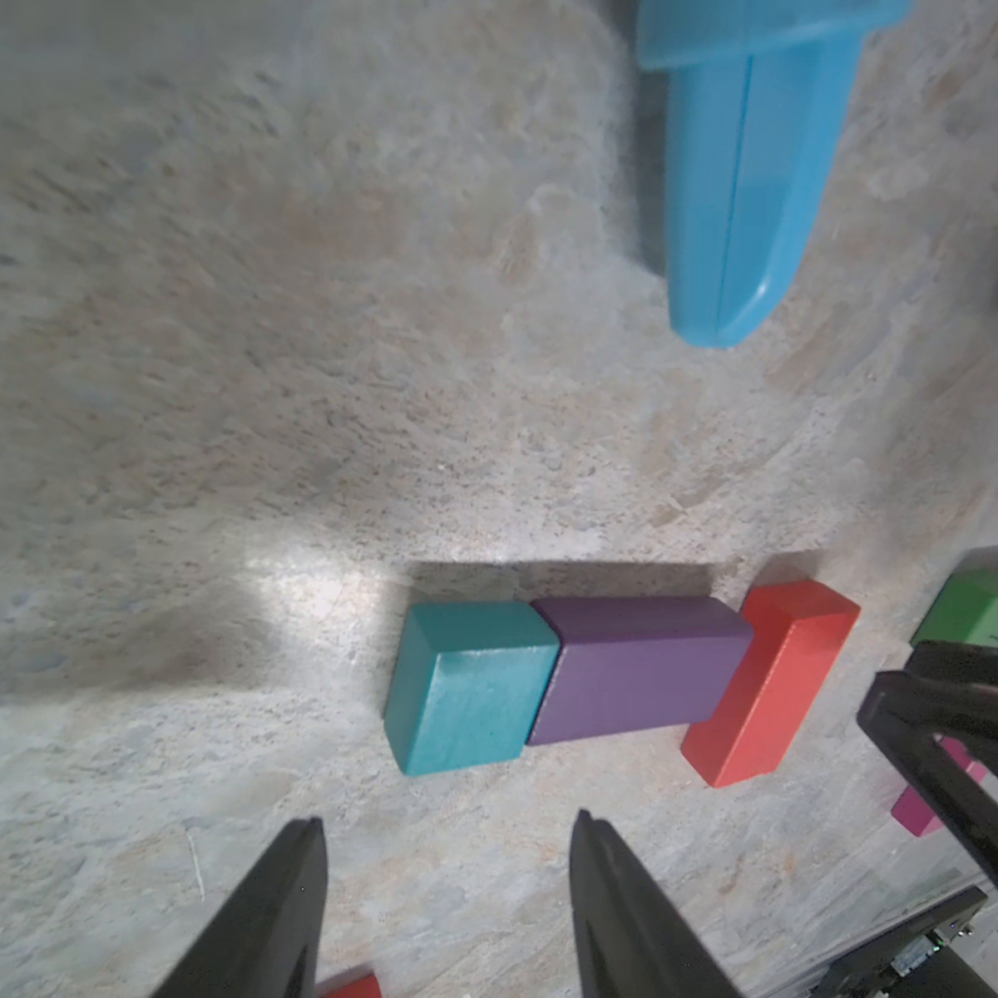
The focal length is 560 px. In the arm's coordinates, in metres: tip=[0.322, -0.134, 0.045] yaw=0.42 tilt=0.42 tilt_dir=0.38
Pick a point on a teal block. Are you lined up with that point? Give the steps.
Teal block: at (476, 659)
Going straight down, the gripper lands at: (416, 752)
Gap right in the image ≈ 0.013 m
Gap up in the image ≈ 0.018 m
Image right, in the arm's axes = (cos(yaw), sin(yaw)) = (cos(0.42), sin(0.42)) = (0.913, 0.408)
Image up, in the arm's axes = (-sin(yaw), cos(yaw)) = (-0.408, 0.913)
Move = gap right × image right + gap up × image up = 0.013 × (0.913, 0.408) + 0.018 × (-0.408, 0.913) = (0.005, 0.022) m
New position = tip + move = (0.322, -0.134) + (0.005, 0.022) = (0.327, -0.112) m
Distance to move = √(0.005² + 0.022²) = 0.023 m
Lined up (within 0.02 m)? 0.023 ≥ 0.02, so no
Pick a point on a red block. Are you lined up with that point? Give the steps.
Red block: at (802, 618)
Going straight down, the gripper lands at: (416, 752)
Gap right in the image ≈ 0.107 m
Gap up in the image ≈ 0.001 m
Image right, in the arm's axes = (cos(yaw), sin(yaw)) = (cos(0.42), sin(0.42)) = (0.913, 0.408)
Image up, in the arm's axes = (-sin(yaw), cos(yaw)) = (-0.408, 0.913)
Move = gap right × image right + gap up × image up = 0.107 × (0.913, 0.408) + 0.001 × (-0.408, 0.913) = (0.097, 0.045) m
New position = tip + move = (0.322, -0.134) + (0.097, 0.045) = (0.419, -0.089) m
Distance to move = √(0.097² + 0.045²) = 0.107 m
Lined up (within 0.02 m)? 0.107 ≥ 0.02, so no
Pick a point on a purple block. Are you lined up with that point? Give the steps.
Purple block: at (653, 653)
Going straight down, the gripper lands at: (416, 752)
Gap right in the image ≈ 0.056 m
Gap up in the image ≈ 0.006 m
Image right, in the arm's axes = (cos(yaw), sin(yaw)) = (cos(0.42), sin(0.42)) = (0.913, 0.408)
Image up, in the arm's axes = (-sin(yaw), cos(yaw)) = (-0.408, 0.913)
Move = gap right × image right + gap up × image up = 0.056 × (0.913, 0.408) + 0.006 × (-0.408, 0.913) = (0.049, 0.028) m
New position = tip + move = (0.322, -0.134) + (0.049, 0.028) = (0.371, -0.106) m
Distance to move = √(0.049² + 0.028²) = 0.056 m
Lined up (within 0.02 m)? 0.056 ≥ 0.02, so no
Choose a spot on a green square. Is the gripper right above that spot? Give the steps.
Green square: at (980, 605)
Going straight down, the gripper lands at: (416, 752)
Gap right in the image ≈ 0.206 m
Gap up in the image ≈ -0.025 m, ignoring height (the point only appears above the landing spot because of the viewpoint)
Image right, in the arm's axes = (cos(yaw), sin(yaw)) = (cos(0.42), sin(0.42)) = (0.913, 0.408)
Image up, in the arm's axes = (-sin(yaw), cos(yaw)) = (-0.408, 0.913)
Move = gap right × image right + gap up × image up = 0.206 × (0.913, 0.408) + (-0.025) × (-0.408, 0.913) = (0.198, 0.061) m
New position = tip + move = (0.322, -0.134) + (0.198, 0.061) = (0.520, -0.073) m
Distance to move = √(0.198² + 0.061²) = 0.207 m
Lined up (within 0.02 m)? 0.207 ≥ 0.02, so no
